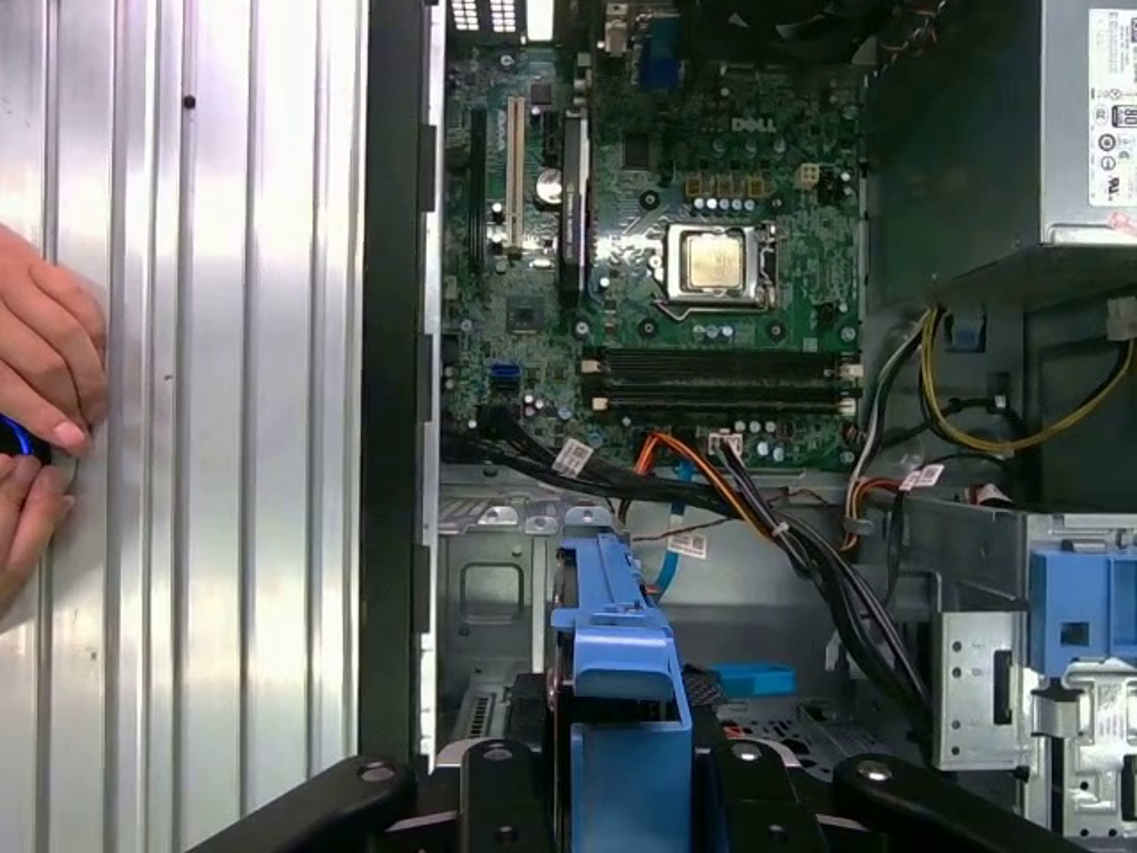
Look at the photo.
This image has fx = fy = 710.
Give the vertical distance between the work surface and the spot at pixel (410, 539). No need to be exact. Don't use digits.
one hundred seventy-six millimetres
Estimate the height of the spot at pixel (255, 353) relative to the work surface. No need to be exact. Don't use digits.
zero millimetres
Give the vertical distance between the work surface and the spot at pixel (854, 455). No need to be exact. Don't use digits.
twenty millimetres
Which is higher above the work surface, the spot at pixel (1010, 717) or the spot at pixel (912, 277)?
the spot at pixel (1010, 717)
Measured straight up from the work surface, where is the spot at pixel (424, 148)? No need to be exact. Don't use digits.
one hundred seventy-four millimetres
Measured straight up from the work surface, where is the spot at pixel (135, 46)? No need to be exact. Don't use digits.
zero millimetres
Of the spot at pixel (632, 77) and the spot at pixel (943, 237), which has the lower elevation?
the spot at pixel (632, 77)
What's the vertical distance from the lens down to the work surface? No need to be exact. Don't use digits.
four hundred twenty-eight millimetres
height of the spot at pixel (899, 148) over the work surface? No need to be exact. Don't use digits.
forty-nine millimetres
